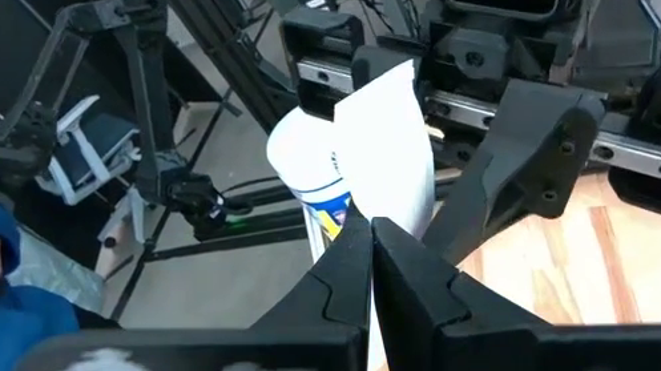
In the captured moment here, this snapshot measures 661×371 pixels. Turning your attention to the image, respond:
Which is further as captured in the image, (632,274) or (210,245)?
(210,245)

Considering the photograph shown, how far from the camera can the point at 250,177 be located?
7.805 feet

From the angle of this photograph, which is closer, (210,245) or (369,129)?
(369,129)

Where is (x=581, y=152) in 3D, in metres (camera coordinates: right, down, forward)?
(0.080, -0.011, 0.135)

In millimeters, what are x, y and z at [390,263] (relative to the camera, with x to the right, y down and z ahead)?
(11, 15, 83)

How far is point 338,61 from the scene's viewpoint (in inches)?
7.74

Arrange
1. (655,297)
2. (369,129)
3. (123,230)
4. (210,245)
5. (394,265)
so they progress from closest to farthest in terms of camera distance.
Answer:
1. (394,265)
2. (369,129)
3. (655,297)
4. (210,245)
5. (123,230)

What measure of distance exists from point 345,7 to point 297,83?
152.4cm

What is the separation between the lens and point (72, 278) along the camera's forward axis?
218.8cm

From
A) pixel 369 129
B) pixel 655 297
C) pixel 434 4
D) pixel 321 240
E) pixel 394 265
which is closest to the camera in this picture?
pixel 394 265

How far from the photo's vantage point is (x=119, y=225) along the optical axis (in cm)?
262.2

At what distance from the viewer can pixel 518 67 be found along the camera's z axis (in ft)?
0.50

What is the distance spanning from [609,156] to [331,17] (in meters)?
0.12

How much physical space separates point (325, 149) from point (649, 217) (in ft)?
1.08

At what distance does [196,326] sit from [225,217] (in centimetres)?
129.6

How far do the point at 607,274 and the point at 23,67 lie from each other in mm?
2748

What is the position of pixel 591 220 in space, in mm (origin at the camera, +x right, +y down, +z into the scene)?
(275, 36, 451)

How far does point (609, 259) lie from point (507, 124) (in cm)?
36.6

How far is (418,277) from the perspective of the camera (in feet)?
0.24

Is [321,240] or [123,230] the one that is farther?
[123,230]

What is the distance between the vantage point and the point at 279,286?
1762 mm

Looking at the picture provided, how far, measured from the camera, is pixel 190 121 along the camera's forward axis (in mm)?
3242

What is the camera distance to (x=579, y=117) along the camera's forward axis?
0.417ft
